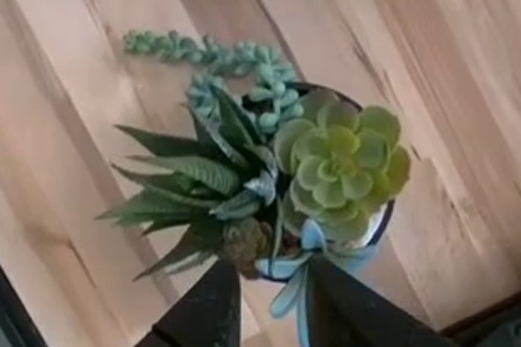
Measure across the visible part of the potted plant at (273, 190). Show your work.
Actual size ≈ 13.2 cm
Edges: (129, 126), (380, 238)
Apparent size = √((380 − 129)² + (238 − 126)²) = 275 px
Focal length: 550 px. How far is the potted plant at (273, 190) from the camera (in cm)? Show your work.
Distance = focal length × actual size ÷ apparent size = 550 × 13.2 ÷ 275 = 26.4 cm
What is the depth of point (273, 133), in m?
0.261
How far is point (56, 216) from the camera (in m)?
0.345
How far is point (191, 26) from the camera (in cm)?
32.7
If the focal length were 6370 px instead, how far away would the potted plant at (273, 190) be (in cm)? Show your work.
Distance = focal length × actual size ÷ apparent size = 6370 × 13.2 ÷ 275 = 305.8 cm
